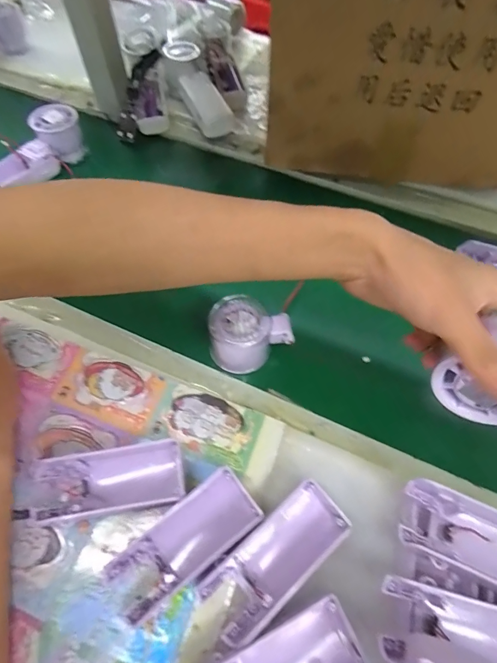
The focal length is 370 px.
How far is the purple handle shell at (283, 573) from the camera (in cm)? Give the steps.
Opposite edges: (203, 660), (347, 517)
Physical size ≈ 14.2 cm
Apparent size = sqrt((347 - 203)^2 + (660 - 517)^2) = 203 px
Distance = focal length * physical size / apparent size = 370 * 14.2 / 203 = 25.9 cm
